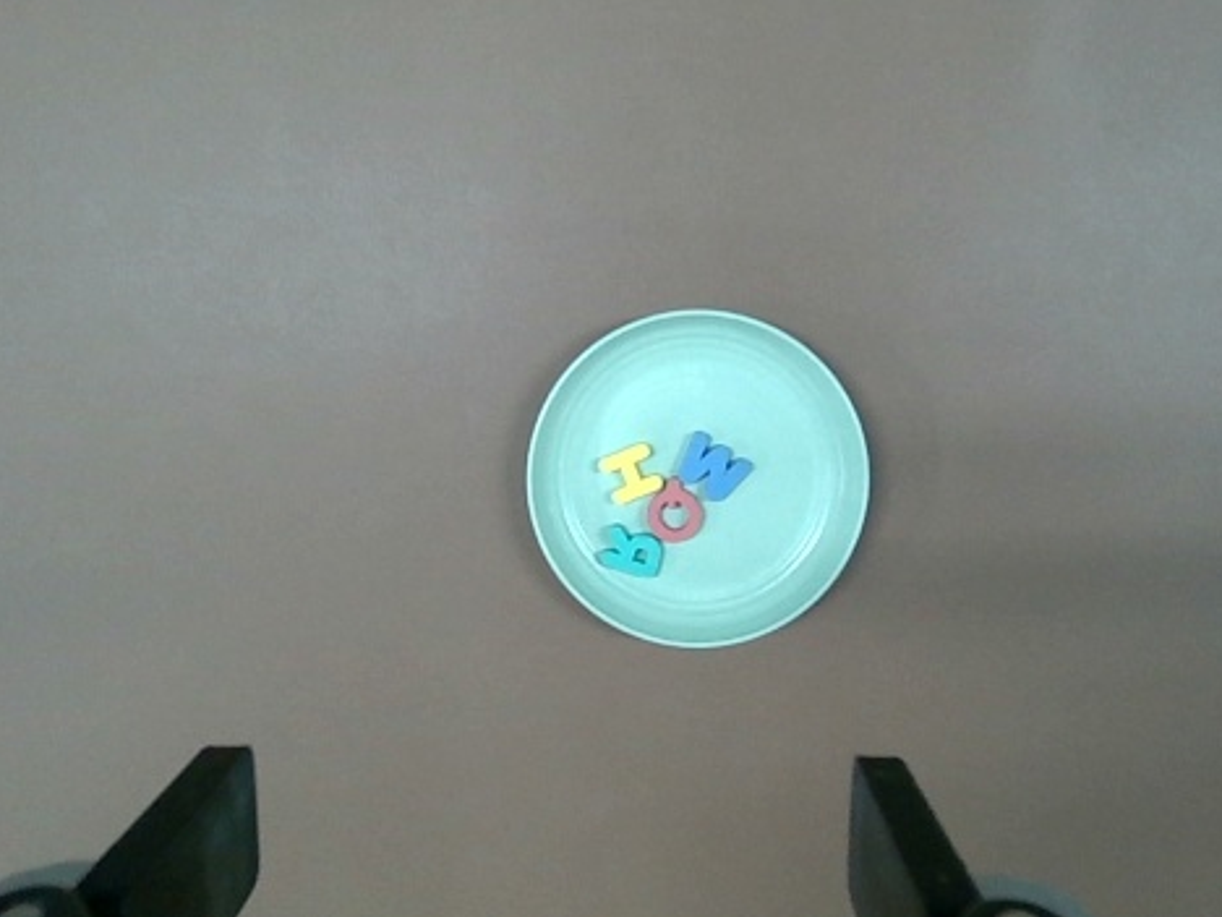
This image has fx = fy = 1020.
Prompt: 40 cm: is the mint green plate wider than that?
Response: No

